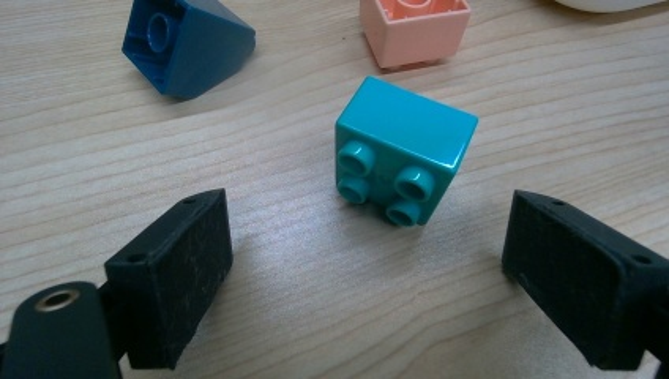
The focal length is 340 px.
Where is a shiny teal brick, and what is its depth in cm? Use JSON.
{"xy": [404, 135], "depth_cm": 8.4}
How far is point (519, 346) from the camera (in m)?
0.09
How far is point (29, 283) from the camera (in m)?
0.10
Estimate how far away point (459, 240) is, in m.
0.10
